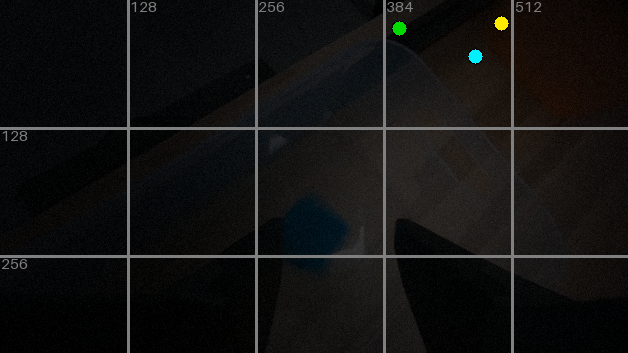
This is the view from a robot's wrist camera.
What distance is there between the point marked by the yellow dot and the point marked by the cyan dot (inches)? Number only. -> 1.2
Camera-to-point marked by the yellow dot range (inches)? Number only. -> 10.0
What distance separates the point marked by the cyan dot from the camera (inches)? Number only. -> 10.4
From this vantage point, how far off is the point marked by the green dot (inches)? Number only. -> 9.3
